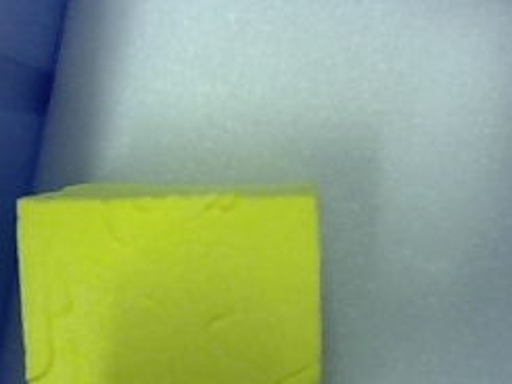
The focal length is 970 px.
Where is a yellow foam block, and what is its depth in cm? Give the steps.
Position in the image: (168, 297)
Edge pixels: (26, 345), (320, 345)
Size in pixels = 320 - 26 = 294 px
True size ≈ 5.7 cm
Depth = focal length · true size / size in pixels = 970 · 5.7 / 294 = 18.8 cm
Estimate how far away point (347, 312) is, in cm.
24.4
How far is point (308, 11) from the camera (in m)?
0.239
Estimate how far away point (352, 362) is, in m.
0.245
